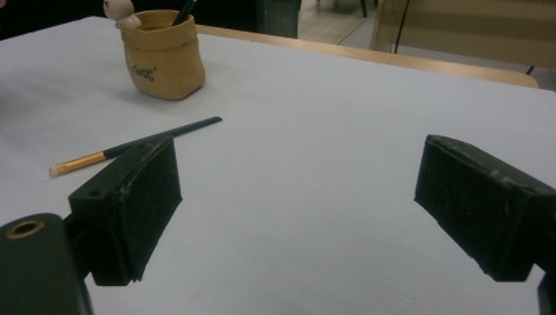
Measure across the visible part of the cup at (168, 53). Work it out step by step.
Real size ~ 8.0 cm
Opposite edges: (126, 62), (198, 48)
Size in pixels = sqrt((198 - 126)**2 + (62 - 48)**2) = 73 px
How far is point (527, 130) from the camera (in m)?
0.260
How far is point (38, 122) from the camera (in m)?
0.292
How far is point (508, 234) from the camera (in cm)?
6.4
